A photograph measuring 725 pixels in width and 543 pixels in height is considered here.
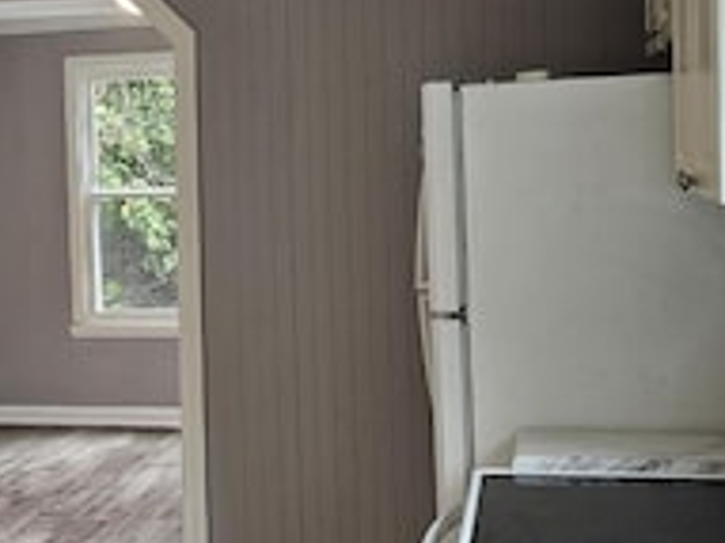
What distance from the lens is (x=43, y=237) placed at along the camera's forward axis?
802 cm

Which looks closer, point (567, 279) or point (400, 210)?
point (567, 279)

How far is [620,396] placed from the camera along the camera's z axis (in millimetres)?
3174

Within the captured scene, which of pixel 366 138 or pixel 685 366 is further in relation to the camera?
pixel 366 138

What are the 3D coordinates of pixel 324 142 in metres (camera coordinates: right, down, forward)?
(-0.09, -0.31, 3.91)

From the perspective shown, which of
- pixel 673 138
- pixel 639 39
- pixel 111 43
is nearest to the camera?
pixel 673 138

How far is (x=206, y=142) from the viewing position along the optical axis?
3.95m

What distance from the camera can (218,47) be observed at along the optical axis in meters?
3.92

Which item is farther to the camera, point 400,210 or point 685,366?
point 400,210

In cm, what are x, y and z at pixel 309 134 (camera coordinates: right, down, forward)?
(-13, -33, 392)

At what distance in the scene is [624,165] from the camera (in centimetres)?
314

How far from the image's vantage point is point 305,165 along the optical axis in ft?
12.9

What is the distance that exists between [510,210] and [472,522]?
2.49 ft

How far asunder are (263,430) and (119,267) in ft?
13.9

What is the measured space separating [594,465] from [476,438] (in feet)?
1.06

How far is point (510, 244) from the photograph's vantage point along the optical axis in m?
3.17

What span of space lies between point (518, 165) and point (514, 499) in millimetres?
689

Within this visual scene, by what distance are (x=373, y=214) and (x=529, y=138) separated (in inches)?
32.3

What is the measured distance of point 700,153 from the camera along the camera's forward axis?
2600 millimetres

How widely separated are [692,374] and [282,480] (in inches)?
47.4

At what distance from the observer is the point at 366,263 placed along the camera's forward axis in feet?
12.9

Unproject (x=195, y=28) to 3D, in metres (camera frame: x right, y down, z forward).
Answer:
(-0.40, -0.59, 3.92)

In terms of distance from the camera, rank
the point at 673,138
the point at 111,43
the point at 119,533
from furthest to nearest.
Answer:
the point at 111,43 → the point at 119,533 → the point at 673,138
